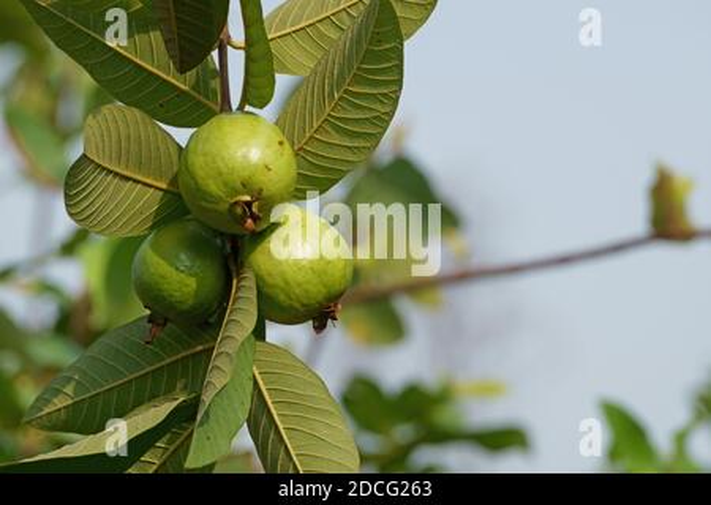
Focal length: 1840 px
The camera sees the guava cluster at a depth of 93.2 cm.
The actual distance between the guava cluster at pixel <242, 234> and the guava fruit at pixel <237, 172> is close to 5.3 cm.
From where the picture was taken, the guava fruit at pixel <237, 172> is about 88.8 cm away.
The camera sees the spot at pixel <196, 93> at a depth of 94.1 cm.
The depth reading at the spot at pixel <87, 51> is 92.7 cm.
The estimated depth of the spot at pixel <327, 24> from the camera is 97.7 cm.
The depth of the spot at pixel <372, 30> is 87.8 cm.
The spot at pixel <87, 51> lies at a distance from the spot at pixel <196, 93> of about 5.9 cm.
